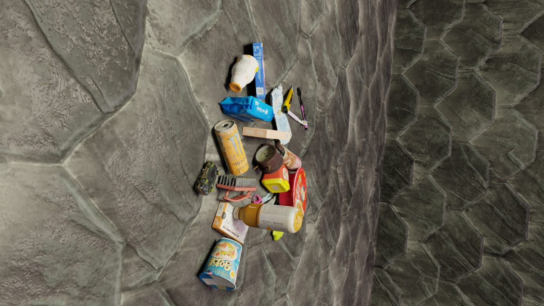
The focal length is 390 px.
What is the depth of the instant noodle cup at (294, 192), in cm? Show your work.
Edge pixels: (302, 167), (298, 209)
True size parallel to the image plane ≈ 14.5 cm
Size in pixels = √((302 - 298)² + (209 - 167)²) = 42 px
Distance from the camera = focal length × true size / size in pixels = 390 × 14.5 / 42 = 134.6 cm
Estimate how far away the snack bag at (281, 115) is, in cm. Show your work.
Edge pixels: (275, 87), (286, 144)
True size parallel to the image plane ≈ 19.2 cm
Size in pixels = √((286 - 275)² + (144 - 87)²) = 58 px
Distance from the camera = focal length × true size / size in pixels = 390 × 19.2 / 58 = 129.1 cm
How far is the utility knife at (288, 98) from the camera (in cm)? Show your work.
Edge pixels: (292, 85), (285, 113)
True size parallel to the image plane ≈ 9.7 cm
Size in pixels = √((292 - 285)² + (113 - 85)²) = 29 px
Distance from the camera = focal length × true size / size in pixels = 390 × 9.7 / 29 = 130.4 cm
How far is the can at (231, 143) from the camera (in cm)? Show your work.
Edge pixels: (222, 120), (240, 174)
True size parallel to the image plane ≈ 15.2 cm
Size in pixels = √((240 - 222)² + (174 - 120)²) = 57 px
Distance from the camera = focal length × true size / size in pixels = 390 × 15.2 / 57 = 104.0 cm
